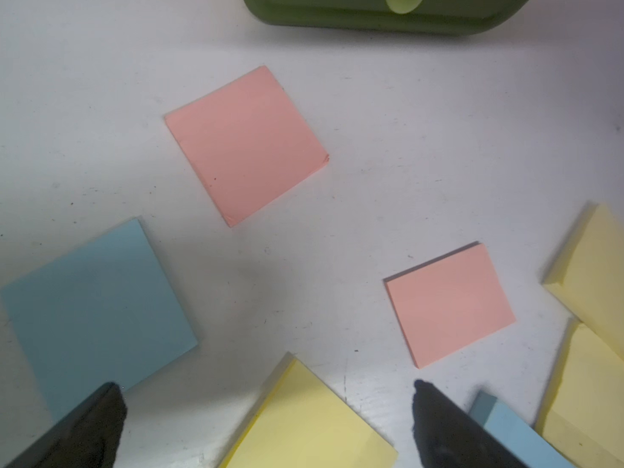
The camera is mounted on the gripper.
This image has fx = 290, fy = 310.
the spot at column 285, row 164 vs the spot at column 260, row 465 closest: The spot at column 260, row 465
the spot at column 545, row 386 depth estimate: 206 millimeters
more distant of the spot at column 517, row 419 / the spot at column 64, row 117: The spot at column 517, row 419
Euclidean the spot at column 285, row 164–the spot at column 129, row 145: 97 millimeters
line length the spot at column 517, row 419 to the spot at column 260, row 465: 154 millimeters
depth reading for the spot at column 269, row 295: 168 millimeters
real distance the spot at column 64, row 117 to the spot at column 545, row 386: 341 millimeters
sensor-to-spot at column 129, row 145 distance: 162 millimeters
